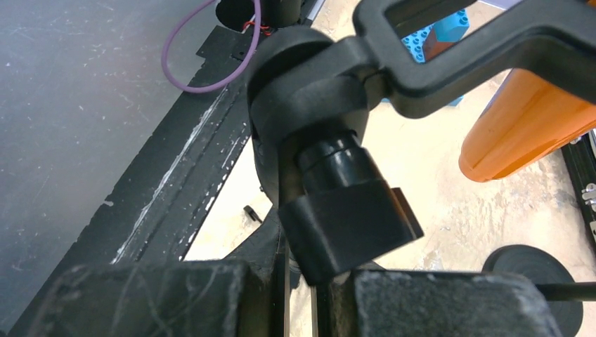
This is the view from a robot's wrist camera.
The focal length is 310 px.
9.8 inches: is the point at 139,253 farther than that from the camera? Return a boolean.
true

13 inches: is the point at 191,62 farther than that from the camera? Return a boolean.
true

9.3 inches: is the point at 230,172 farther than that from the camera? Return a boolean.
true

